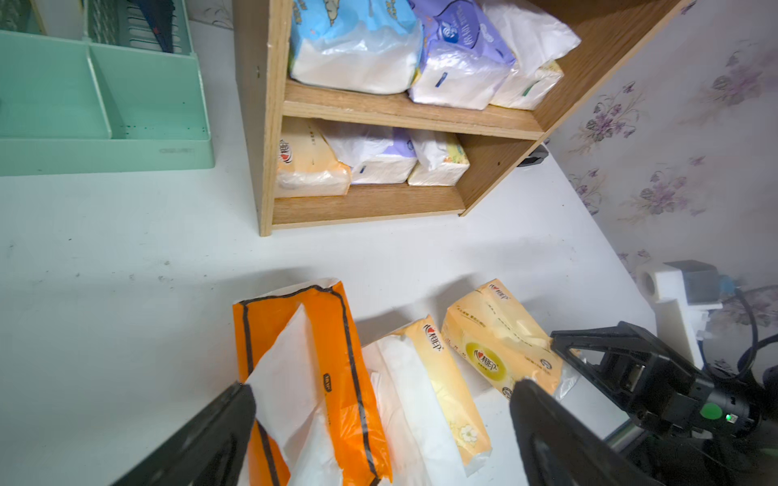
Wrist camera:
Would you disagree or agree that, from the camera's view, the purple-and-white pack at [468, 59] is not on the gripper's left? agree
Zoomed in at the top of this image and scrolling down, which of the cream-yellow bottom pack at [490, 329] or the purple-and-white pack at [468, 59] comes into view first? the purple-and-white pack
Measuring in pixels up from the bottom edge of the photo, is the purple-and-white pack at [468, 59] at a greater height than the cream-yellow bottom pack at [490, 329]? yes
